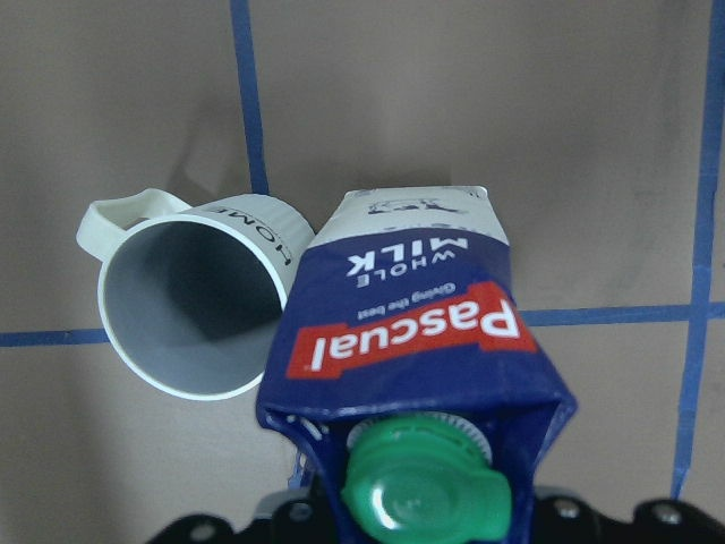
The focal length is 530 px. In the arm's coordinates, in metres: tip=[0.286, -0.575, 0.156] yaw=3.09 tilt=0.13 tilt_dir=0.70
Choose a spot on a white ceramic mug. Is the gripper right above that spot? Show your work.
White ceramic mug: pixel (195, 280)
Going straight down, the gripper lands at: (412, 319)
Offset right in the picture ≈ -0.120 m
Offset up in the picture ≈ 0.030 m
Picture right, in the arm's axes = (cos(yaw), sin(yaw)) = (cos(3.09), sin(3.09)) = (-0.999, 0.052)
Picture up, in the arm's axes = (-sin(yaw), cos(yaw)) = (-0.052, -0.999)
Move = offset right · picture right + offset up · picture up = -0.120 · (-0.999, 0.052) + 0.030 · (-0.052, -0.999) = (0.118, -0.036) m
Target = tip + move = (0.286, -0.575) + (0.118, -0.036) = (0.404, -0.611) m
Length of the move = √(0.118² + (-0.036)²) = 0.123 m
Lined up (within 0.02 m)? 0.123 ≥ 0.02, so no
